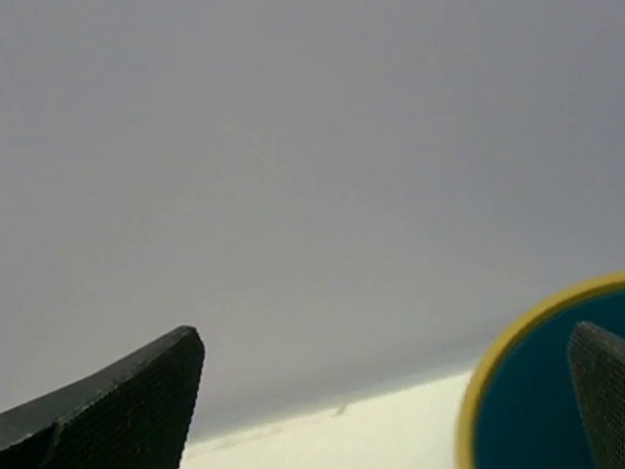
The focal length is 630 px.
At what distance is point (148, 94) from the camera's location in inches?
23.05

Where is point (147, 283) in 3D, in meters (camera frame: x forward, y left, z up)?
(0.716, 0.180, -0.055)

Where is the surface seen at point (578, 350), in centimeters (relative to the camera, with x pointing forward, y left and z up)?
(13.5, -6.0, -2.6)

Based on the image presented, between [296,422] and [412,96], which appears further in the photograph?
[296,422]

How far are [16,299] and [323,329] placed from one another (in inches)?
13.56

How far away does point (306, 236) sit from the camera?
66.9 cm

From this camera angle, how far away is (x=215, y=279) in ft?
2.33

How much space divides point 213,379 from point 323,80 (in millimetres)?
419

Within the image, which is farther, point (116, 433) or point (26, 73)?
point (26, 73)

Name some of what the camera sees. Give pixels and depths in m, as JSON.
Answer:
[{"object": "bin", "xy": [468, 447], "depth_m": 0.358}]

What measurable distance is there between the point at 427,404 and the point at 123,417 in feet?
2.17

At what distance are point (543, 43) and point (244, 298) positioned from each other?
0.41 meters

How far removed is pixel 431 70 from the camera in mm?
557

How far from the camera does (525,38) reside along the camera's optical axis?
53.5 centimetres

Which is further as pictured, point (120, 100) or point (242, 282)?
point (242, 282)

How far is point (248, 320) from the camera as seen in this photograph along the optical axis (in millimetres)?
743

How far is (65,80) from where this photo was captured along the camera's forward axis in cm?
58.2

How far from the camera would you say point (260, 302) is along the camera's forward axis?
2.379 ft
